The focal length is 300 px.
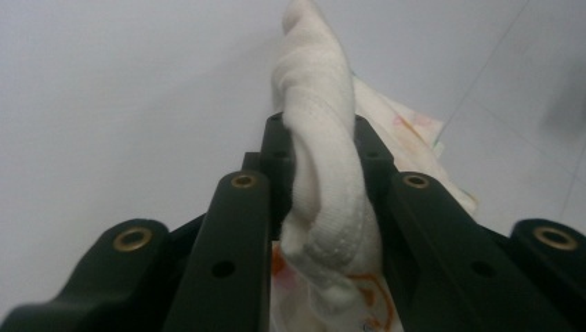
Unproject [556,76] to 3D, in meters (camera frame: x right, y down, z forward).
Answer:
(0.216, -0.073, 0.244)

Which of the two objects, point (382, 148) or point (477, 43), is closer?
point (382, 148)

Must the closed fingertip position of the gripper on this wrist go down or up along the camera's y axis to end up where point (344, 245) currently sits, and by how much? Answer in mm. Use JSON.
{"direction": "down", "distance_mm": 24}

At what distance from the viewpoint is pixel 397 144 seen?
0.165m

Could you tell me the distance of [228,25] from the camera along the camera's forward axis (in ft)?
0.646

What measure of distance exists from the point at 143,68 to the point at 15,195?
89 millimetres

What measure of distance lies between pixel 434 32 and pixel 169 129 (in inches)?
8.31

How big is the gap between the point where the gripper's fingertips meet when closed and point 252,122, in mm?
75

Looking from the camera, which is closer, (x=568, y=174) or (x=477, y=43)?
(x=568, y=174)

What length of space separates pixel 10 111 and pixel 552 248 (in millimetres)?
218

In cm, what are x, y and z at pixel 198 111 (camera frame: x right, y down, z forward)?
(-5.4, -3.1, 17.0)

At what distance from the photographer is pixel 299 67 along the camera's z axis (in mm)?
102

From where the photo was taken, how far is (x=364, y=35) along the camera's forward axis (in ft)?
0.712

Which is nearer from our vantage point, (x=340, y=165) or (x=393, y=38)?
(x=340, y=165)

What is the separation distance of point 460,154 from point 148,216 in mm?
189

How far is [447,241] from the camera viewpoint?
6.0 cm

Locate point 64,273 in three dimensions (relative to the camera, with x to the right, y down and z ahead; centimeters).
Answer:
(-9.9, 4.6, 12.9)

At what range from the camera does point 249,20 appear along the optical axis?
202 mm

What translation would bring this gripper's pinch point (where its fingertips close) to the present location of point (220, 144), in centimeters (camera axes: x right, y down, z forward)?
(-4.5, -0.7, 5.7)

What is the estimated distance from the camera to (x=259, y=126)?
17.3cm

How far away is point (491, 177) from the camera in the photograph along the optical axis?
0.193m

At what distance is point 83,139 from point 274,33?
130 millimetres

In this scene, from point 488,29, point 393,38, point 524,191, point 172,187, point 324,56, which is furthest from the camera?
point 488,29

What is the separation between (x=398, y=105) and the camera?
0.197m

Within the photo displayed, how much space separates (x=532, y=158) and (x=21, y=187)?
0.988 feet

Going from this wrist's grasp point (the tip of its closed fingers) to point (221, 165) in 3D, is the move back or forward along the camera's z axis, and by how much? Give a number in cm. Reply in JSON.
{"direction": "forward", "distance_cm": 5.3}

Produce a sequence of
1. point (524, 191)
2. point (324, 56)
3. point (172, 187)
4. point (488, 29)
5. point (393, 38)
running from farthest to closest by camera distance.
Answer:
point (488, 29)
point (393, 38)
point (524, 191)
point (172, 187)
point (324, 56)
